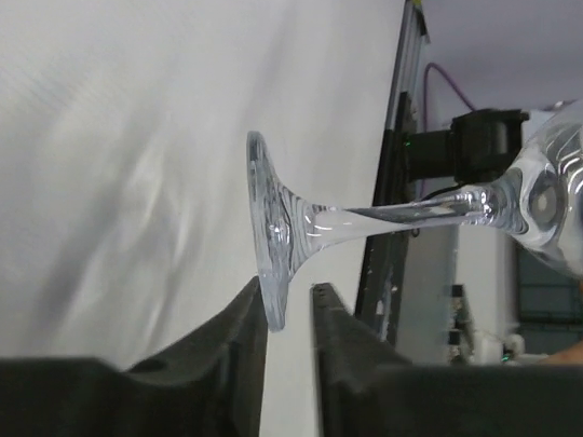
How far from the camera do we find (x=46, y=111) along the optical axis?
5.87 inches

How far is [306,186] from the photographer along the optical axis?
12.67 inches

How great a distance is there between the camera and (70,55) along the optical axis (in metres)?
0.16

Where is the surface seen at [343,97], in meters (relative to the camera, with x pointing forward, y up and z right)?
(0.400, 0.113, 0.050)

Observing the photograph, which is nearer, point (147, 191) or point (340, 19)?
point (147, 191)

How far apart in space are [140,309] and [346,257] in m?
0.24

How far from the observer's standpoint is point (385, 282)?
0.50 metres

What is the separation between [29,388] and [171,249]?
0.552ft

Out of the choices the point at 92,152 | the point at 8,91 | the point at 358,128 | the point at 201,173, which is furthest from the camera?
the point at 358,128

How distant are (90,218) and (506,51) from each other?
815mm

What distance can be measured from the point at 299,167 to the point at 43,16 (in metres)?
0.19

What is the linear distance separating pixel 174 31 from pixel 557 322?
2.77m

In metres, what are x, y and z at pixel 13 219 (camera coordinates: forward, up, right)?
(0.137, 0.000, -0.088)

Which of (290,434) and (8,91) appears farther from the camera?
(290,434)

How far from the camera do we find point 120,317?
0.556ft

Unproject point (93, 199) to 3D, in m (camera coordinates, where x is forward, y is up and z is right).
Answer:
(0.163, 0.007, -0.074)

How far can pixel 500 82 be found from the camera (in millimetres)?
821

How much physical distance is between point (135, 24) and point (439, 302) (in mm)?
781

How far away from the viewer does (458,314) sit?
1017mm

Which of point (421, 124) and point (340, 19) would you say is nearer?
point (340, 19)

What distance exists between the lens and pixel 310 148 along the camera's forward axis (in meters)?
0.33

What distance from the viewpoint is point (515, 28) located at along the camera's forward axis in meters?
0.72

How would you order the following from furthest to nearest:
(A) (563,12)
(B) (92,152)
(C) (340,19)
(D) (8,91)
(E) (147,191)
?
(A) (563,12), (C) (340,19), (E) (147,191), (B) (92,152), (D) (8,91)
